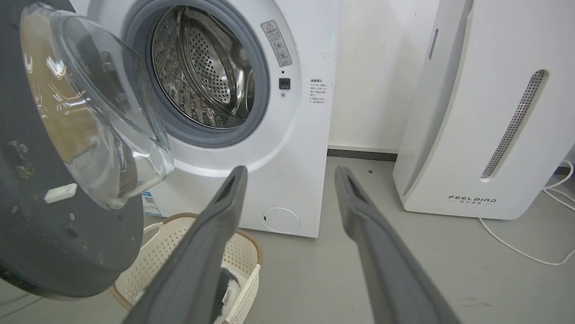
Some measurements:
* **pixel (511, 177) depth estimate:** 60.9 centimetres
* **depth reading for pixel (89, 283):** 19.4 centimetres
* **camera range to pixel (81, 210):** 19.8 centimetres
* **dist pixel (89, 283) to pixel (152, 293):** 21.7 centimetres
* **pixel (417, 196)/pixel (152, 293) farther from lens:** Pixel (417, 196)
